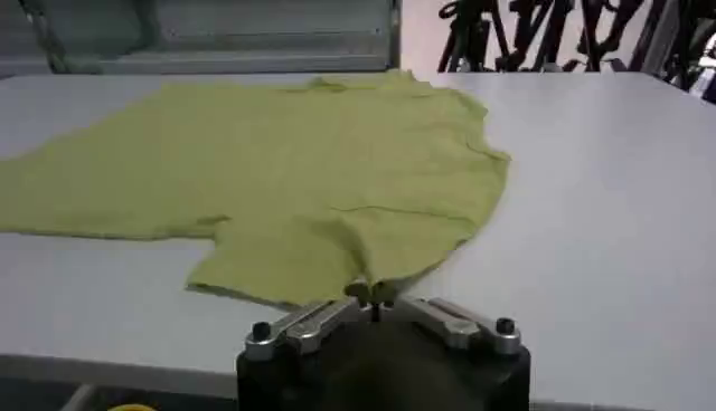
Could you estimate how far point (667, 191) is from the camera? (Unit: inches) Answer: 12.1
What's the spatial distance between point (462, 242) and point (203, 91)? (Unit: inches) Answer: 19.6
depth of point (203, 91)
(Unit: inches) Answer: 22.6
